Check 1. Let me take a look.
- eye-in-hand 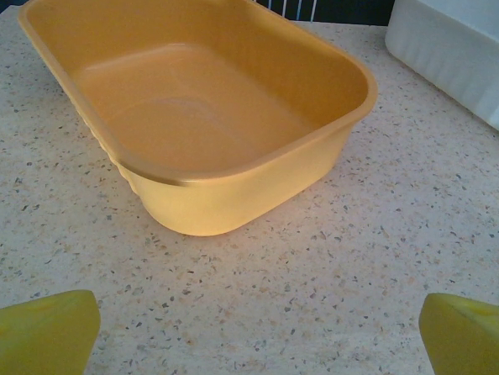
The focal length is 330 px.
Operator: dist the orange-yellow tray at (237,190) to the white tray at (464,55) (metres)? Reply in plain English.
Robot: Straight-line distance, the orange-yellow tray at (237,190) to the white tray at (464,55): 0.255 m.
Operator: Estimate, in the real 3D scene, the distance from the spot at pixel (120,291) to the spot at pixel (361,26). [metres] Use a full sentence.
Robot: The spot at pixel (120,291) and the spot at pixel (361,26) sit about 0.415 m from each other.
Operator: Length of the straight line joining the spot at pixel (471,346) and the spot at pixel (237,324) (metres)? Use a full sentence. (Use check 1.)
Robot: The vector from the spot at pixel (471,346) to the spot at pixel (237,324) has a length of 0.111 m.
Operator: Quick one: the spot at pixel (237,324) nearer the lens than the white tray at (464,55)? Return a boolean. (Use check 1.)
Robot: true
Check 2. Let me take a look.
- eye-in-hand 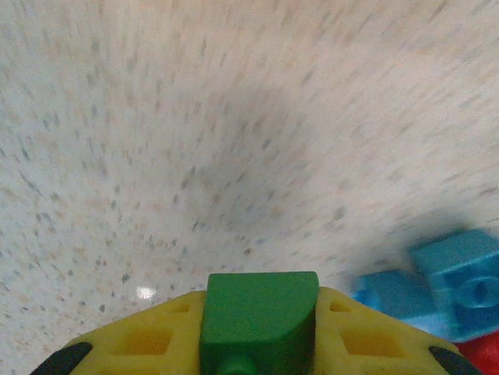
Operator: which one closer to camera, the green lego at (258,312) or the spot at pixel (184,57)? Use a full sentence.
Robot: Checking the green lego at (258,312) against the spot at pixel (184,57), the one with less depth is the green lego at (258,312).
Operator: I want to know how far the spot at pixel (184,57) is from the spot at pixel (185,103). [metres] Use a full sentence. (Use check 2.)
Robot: distance from the spot at pixel (184,57) to the spot at pixel (185,103) is roughly 0.016 m
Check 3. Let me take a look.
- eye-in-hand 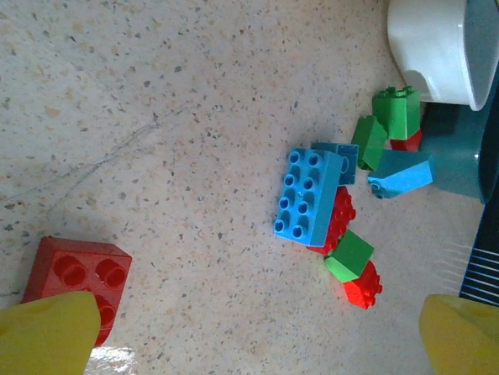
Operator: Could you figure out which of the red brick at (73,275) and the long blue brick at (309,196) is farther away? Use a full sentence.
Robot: From the camera's viewpoint, the farther of the red brick at (73,275) and the long blue brick at (309,196) is the long blue brick.
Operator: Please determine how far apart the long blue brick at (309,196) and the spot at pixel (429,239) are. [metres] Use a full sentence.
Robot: The distance from the long blue brick at (309,196) to the spot at pixel (429,239) is 0.371 m.
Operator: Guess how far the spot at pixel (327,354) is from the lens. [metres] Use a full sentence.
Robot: The camera sees the spot at pixel (327,354) at a depth of 0.321 m.
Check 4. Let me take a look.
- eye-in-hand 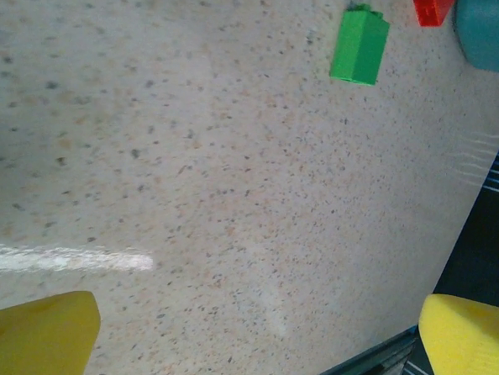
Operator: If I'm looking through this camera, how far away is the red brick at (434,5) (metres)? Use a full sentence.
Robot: The image puts the red brick at (434,5) at a depth of 0.239 m.
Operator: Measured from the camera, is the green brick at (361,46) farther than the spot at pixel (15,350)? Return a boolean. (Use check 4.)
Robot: true
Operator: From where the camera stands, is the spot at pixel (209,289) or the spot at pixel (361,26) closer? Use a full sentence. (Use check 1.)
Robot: Weighing the spot at pixel (209,289) against the spot at pixel (361,26) for camera distance, the nearer is the spot at pixel (209,289).
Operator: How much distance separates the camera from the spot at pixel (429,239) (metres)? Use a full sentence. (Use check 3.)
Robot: The spot at pixel (429,239) lies at roughly 0.494 m from the camera.
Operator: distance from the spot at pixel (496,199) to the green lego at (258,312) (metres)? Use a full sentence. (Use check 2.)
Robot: The spot at pixel (496,199) and the green lego at (258,312) sit about 0.115 m from each other.
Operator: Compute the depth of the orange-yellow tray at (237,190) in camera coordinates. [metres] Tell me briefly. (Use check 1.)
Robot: The orange-yellow tray at (237,190) sits 0.156 m from the camera.
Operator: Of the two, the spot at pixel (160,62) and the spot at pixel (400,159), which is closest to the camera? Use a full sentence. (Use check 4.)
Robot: In the depth comparison of the spot at pixel (160,62) and the spot at pixel (400,159), the closer one is the spot at pixel (160,62).
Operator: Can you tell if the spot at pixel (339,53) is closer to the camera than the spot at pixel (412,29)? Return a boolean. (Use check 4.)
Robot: true
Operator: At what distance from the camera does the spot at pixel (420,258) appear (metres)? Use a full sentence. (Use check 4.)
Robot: The distance between the lens and the spot at pixel (420,258) is 0.512 m.
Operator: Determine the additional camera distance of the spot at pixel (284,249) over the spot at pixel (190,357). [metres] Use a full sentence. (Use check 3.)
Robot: Relative to the spot at pixel (190,357), the spot at pixel (284,249) is further back by 0.048 m.
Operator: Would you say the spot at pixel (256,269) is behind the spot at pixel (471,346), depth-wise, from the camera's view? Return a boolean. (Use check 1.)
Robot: true
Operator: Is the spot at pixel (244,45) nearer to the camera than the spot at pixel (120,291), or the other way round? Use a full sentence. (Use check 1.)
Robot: Of the spot at pixel (120,291) and the spot at pixel (244,45), the camera is closer to the spot at pixel (120,291).
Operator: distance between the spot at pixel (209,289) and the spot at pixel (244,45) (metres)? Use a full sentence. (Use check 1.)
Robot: The straight-line distance between the spot at pixel (209,289) and the spot at pixel (244,45) is 0.218 m.
